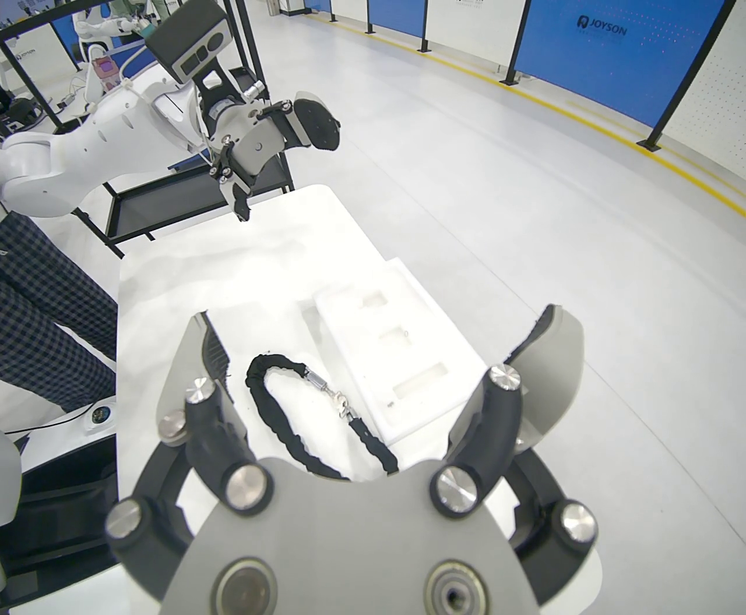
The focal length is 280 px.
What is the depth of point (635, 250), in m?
1.384
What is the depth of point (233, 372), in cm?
51.3
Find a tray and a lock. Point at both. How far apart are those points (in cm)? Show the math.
Tray: pixel (443, 343), depth ≈ 48.8 cm
Lock: pixel (260, 378), depth ≈ 49.1 cm
Gap in the image plane ≈ 32.8 cm
Depth gap = 49.1 − 48.8 = 0.3 cm
Distance = √(gap in the image plane² + depth gap²) = √(32.8² + 0.3²) = 32.8 cm
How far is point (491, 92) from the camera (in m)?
2.451
